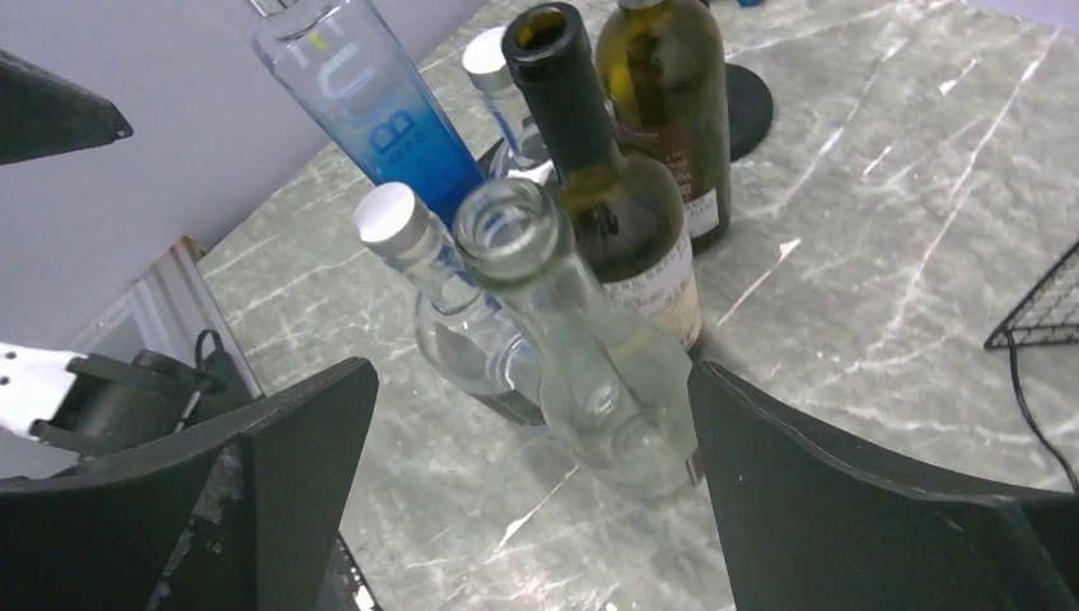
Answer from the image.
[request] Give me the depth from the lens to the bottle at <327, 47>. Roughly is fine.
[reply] around 0.27 m
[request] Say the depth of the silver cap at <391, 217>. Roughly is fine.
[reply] around 0.24 m
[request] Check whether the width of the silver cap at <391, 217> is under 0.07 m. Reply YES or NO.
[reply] YES
